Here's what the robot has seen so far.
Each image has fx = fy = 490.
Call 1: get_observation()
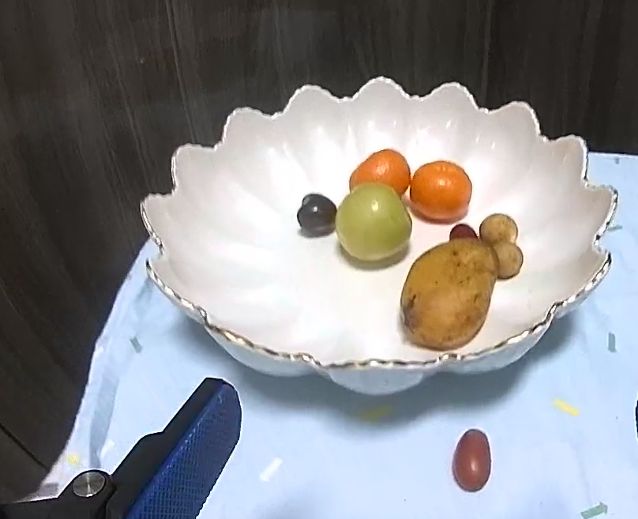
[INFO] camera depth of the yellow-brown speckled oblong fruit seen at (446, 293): 0.237 m
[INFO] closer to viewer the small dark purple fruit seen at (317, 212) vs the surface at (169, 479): The surface at (169, 479)
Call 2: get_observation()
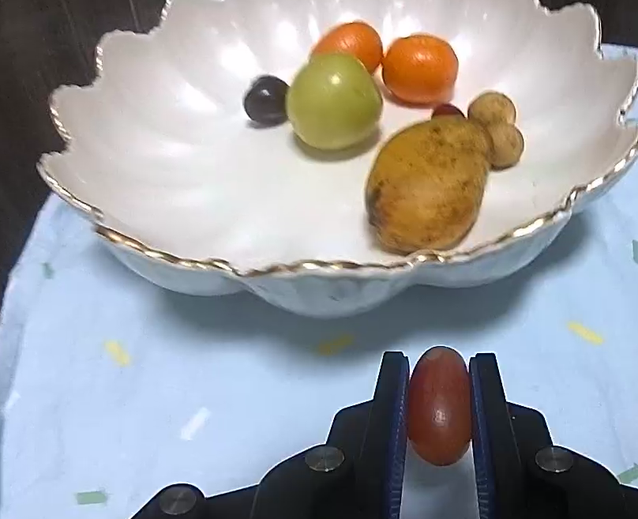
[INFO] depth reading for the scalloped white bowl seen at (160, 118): 0.263 m
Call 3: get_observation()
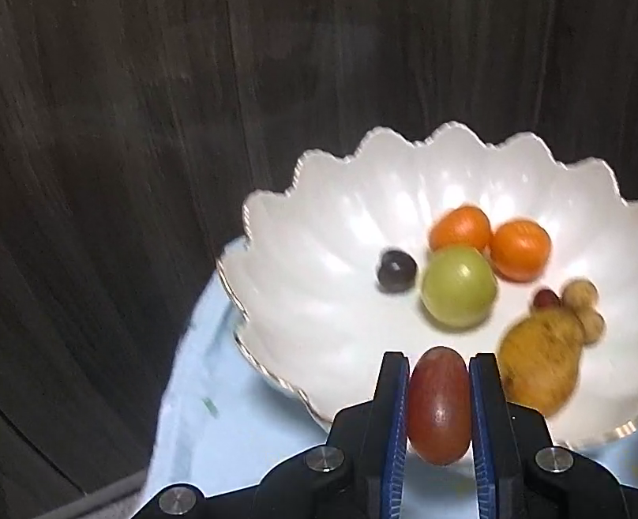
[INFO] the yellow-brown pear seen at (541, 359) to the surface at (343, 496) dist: 0.189 m
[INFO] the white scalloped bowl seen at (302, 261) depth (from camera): 0.329 m
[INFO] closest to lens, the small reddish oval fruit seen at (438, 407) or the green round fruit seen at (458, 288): The small reddish oval fruit
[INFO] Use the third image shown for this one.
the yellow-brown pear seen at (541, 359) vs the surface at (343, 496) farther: The yellow-brown pear seen at (541, 359)
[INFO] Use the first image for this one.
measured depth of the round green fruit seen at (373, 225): 0.288 m
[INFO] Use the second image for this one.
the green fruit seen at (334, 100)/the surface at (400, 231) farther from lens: The green fruit seen at (334, 100)
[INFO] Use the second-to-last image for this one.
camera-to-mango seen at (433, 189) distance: 0.172 m
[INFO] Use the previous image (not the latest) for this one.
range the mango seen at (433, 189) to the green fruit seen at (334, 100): 0.075 m
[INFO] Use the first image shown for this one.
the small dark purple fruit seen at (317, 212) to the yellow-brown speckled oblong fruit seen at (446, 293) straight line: 0.121 m
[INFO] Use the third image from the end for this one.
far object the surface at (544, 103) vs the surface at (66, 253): The surface at (544, 103)
